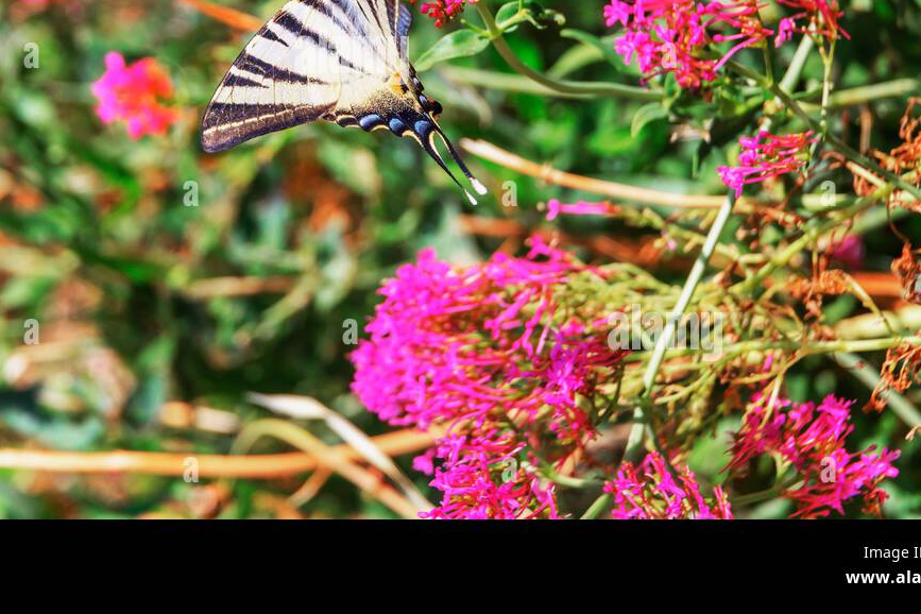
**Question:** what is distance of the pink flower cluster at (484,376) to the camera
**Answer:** 0.357 meters

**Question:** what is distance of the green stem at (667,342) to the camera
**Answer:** 0.341 meters

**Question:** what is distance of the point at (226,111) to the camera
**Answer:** 0.362 meters

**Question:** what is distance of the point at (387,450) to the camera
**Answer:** 0.462 meters

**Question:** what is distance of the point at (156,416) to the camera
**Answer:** 0.497 meters

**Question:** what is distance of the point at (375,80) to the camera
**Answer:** 0.349 meters

